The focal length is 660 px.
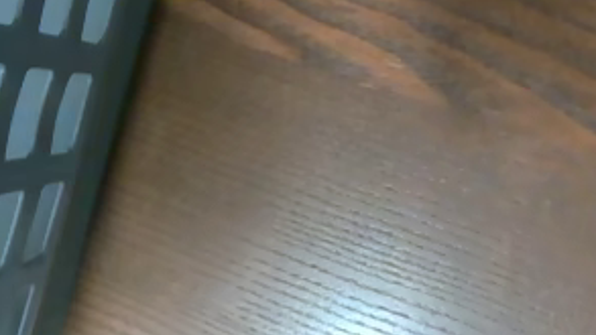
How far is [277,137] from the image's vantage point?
0.855ft

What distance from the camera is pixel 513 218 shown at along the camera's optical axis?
236 millimetres

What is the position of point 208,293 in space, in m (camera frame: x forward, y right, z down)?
(0.271, -0.034, 0.051)

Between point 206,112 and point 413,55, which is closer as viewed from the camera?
point 413,55

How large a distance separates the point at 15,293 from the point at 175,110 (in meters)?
0.088

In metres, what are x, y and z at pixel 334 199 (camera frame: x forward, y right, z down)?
(0.255, 0.015, 0.013)

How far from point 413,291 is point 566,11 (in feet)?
0.387

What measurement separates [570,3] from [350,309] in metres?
0.141

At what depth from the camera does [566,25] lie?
0.228 metres

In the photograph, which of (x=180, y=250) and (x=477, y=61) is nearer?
(x=477, y=61)

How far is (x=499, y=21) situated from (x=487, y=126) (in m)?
0.039

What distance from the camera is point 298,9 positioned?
25.6cm

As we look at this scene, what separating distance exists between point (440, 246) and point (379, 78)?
68 mm

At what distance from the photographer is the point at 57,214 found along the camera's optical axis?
0.781 ft

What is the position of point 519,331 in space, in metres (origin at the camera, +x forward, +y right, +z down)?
(0.237, 0.083, 0.062)

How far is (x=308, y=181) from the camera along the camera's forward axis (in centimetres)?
25.8

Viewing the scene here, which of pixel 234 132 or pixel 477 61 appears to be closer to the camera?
pixel 477 61

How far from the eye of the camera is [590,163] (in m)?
0.227

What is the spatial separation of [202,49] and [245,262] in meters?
0.085

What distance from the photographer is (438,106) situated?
0.242m

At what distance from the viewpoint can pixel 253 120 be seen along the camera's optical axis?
26.3cm
